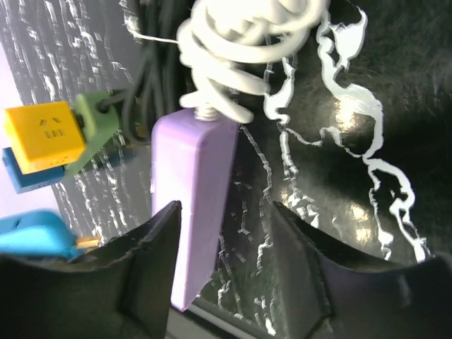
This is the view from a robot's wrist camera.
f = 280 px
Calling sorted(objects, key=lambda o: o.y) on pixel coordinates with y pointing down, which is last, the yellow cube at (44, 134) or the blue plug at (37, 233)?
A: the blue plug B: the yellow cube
A
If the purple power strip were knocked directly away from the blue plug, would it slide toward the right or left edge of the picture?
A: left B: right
B
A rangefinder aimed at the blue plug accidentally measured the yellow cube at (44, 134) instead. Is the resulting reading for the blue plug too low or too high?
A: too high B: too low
A
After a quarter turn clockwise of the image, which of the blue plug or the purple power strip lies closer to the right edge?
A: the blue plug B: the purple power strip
B
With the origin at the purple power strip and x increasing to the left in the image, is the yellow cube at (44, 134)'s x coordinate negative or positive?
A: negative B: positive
B
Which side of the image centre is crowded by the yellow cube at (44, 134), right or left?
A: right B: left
B
